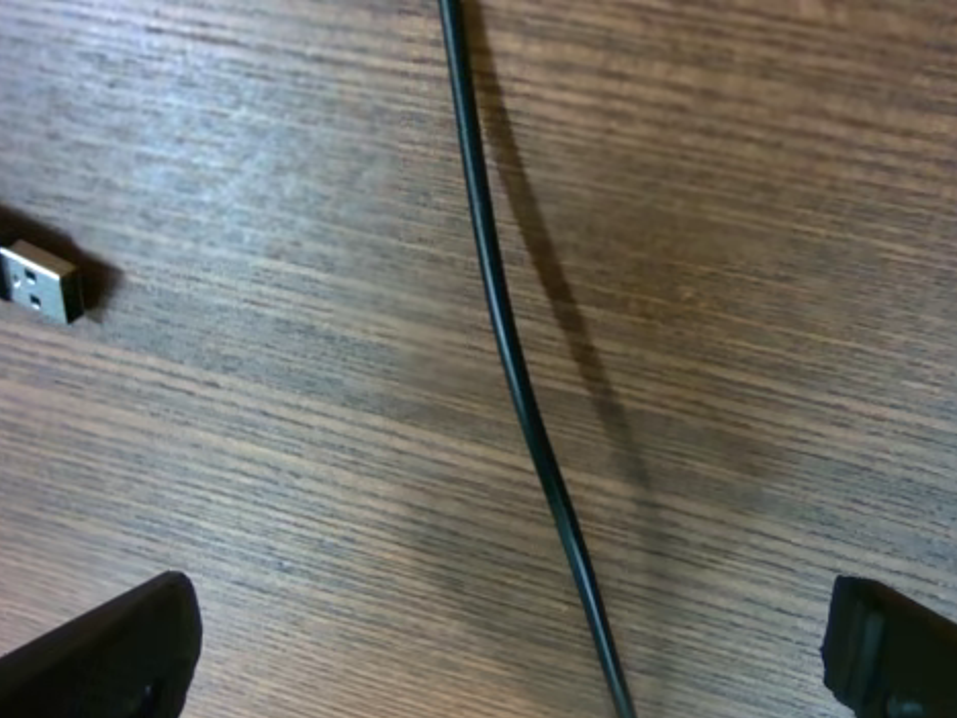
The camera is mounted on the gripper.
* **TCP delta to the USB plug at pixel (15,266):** Left: 9.1 centimeters / up: 3.9 centimeters / forward: 4.1 centimeters.
